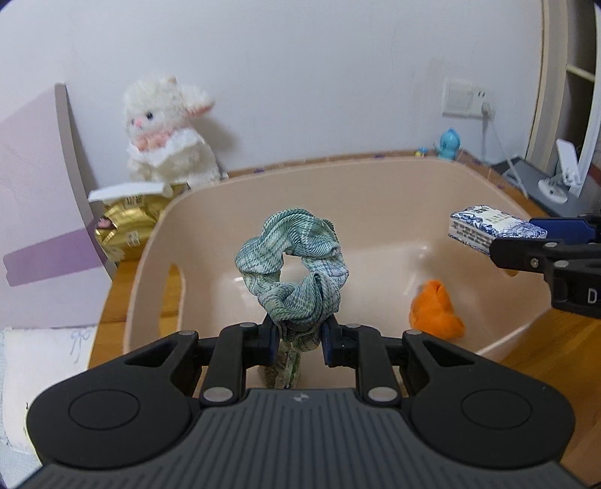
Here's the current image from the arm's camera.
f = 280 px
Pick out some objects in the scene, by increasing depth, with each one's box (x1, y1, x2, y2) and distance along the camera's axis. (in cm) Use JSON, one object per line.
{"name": "orange cloth", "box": [409, 280, 465, 340], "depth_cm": 22.0}
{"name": "beige plastic basket", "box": [124, 157, 550, 387], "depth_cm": 29.3}
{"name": "gold snack bag", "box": [89, 182, 189, 262], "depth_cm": 32.7}
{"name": "white plush sheep", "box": [124, 77, 220, 186], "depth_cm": 35.2}
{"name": "blue figurine", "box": [436, 128, 461, 160], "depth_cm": 48.7}
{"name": "white wall socket", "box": [442, 79, 494, 118], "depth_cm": 49.9}

